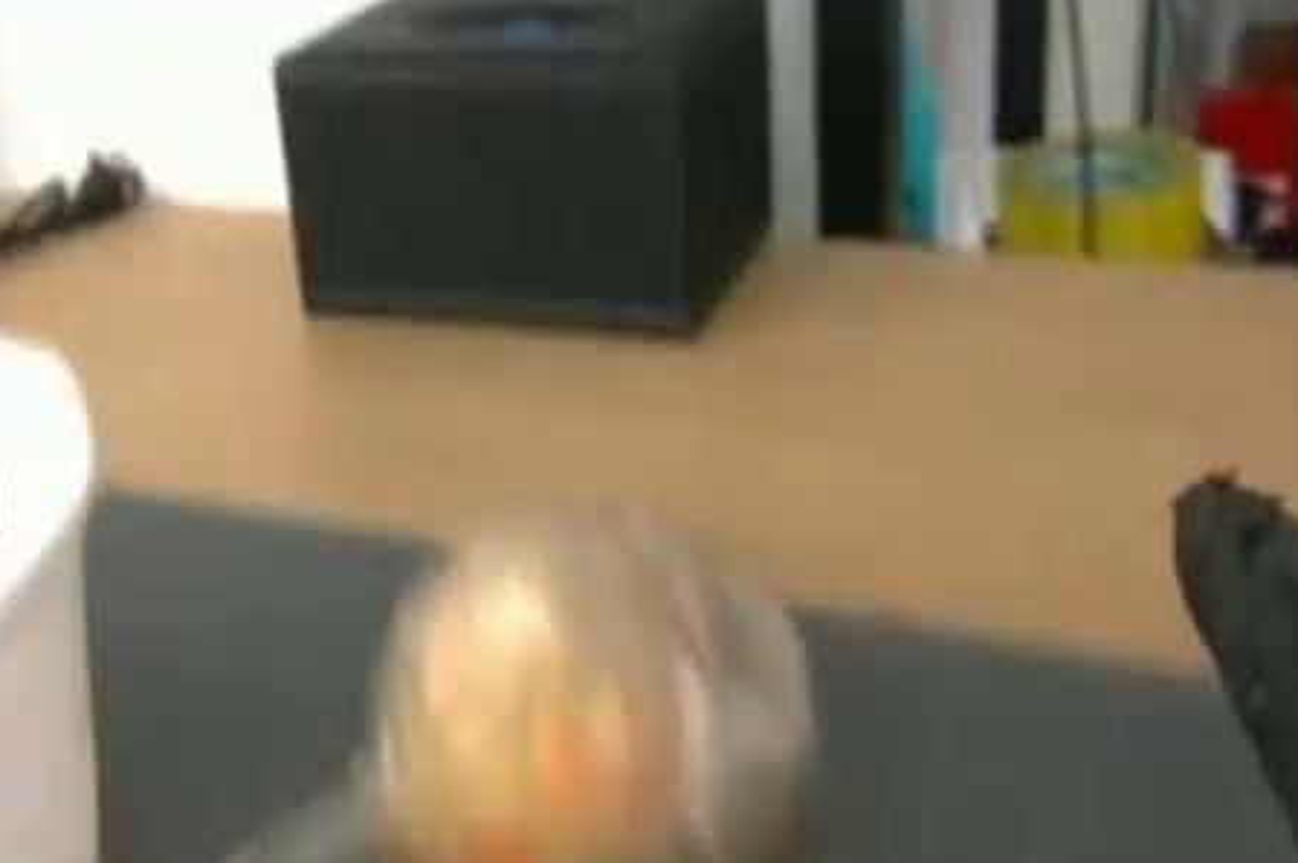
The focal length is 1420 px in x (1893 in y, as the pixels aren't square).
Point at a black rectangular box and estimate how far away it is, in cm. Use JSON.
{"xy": [540, 154], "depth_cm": 61.1}
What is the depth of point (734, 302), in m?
0.64
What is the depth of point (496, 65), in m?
0.61
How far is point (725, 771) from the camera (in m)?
0.33
